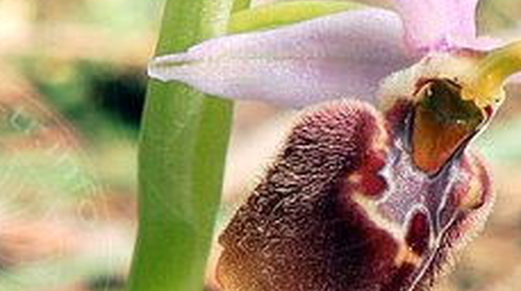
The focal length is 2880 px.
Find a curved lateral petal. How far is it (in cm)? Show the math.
Pixel: (294, 60)
Edges: (149, 76), (403, 48)
Size in the image = sqrt((403 - 149)^2 + (76 - 48)^2) = 256 px
Physical size ≈ 1.2 cm
Depth = focal length * physical size / size in the image = 2880 * 1.2 / 256 = 13.5 cm
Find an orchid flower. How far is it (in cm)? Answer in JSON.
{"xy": [376, 128], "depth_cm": 14.0}
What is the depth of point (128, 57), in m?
0.222
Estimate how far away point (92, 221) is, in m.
0.201
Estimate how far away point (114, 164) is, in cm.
21.4
